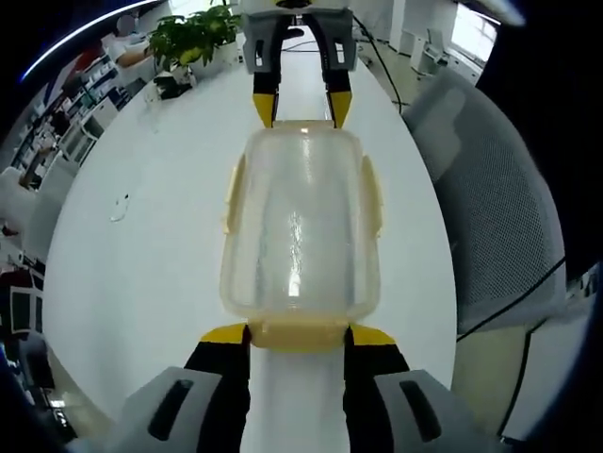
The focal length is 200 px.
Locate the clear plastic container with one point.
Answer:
[300, 226]

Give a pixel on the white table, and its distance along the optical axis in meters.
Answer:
(140, 246), 0.256 meters

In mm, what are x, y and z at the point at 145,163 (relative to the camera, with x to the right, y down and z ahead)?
(-349, -159, 338)

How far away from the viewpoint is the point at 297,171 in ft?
0.575

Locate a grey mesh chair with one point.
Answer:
(499, 208)

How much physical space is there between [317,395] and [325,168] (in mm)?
245

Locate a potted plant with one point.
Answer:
[192,38]

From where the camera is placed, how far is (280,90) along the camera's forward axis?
40.0 centimetres

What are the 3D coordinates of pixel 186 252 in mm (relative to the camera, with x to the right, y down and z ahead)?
(-157, 27, 248)

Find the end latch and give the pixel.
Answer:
(297, 332)

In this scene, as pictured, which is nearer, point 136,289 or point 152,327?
point 152,327

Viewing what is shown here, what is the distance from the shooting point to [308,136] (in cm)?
18.1

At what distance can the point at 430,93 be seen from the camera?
260 millimetres

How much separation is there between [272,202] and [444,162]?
0.352 metres

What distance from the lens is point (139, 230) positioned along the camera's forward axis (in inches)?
10.56

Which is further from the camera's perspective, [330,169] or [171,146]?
[171,146]

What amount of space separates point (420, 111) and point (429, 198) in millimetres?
213

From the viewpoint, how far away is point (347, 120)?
33.6cm

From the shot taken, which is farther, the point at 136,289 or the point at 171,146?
the point at 171,146

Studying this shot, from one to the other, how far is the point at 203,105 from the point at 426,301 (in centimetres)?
63.1

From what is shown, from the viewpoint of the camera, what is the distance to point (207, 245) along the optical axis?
0.818 feet

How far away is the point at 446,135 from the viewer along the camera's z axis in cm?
27.4
